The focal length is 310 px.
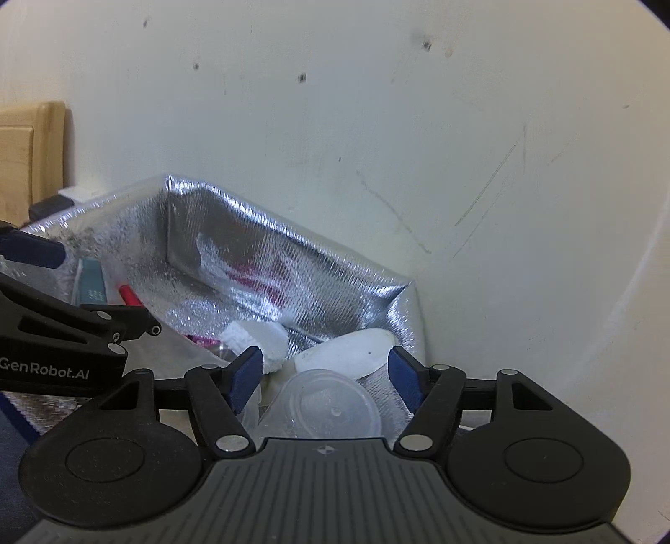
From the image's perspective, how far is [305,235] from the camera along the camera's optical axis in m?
0.296

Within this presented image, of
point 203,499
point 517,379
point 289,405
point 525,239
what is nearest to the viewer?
point 203,499

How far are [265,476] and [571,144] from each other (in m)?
0.335

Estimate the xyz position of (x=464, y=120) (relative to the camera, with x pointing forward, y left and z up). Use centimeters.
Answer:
(23.3, -12.5, 13.9)

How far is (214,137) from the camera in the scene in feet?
0.983

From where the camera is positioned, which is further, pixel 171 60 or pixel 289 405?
pixel 171 60

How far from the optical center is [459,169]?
0.837ft

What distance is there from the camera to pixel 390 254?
0.310m

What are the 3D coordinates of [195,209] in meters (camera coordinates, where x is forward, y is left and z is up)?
(0.290, 0.125, 0.067)

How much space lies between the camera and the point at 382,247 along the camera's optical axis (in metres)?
0.309

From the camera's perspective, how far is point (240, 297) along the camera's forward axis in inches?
13.50

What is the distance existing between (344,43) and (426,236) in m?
0.201

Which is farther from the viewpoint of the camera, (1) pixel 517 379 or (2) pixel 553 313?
(2) pixel 553 313

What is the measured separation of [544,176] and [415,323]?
0.619ft

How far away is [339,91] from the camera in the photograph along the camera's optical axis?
0.824ft

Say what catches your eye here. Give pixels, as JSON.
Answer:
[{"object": "clear plastic cup", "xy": [331, 408]}]

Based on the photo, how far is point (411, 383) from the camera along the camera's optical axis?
0.103 m

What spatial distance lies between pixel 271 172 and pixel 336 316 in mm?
161
